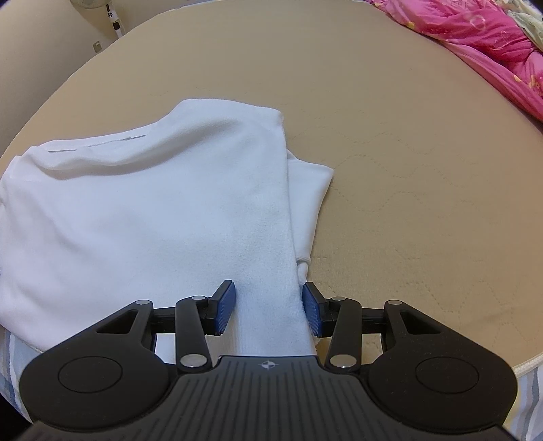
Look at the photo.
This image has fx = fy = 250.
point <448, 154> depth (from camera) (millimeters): 280
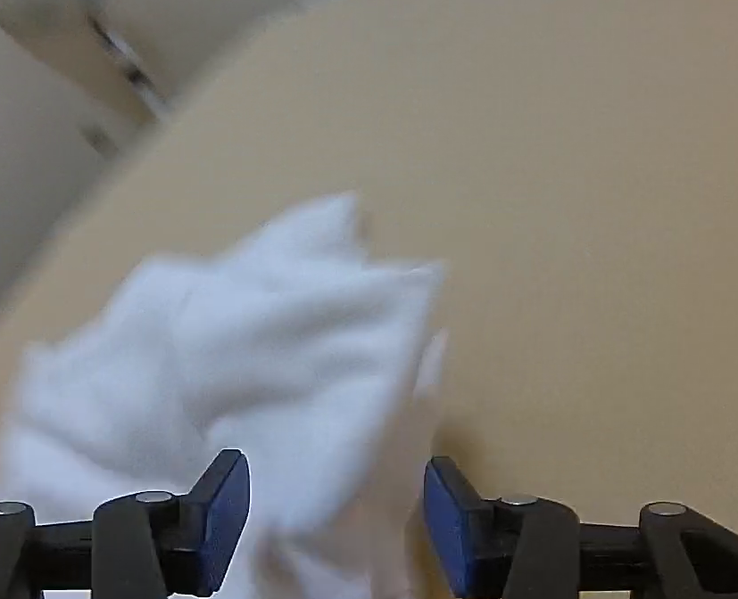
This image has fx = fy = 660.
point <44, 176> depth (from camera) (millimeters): 1831
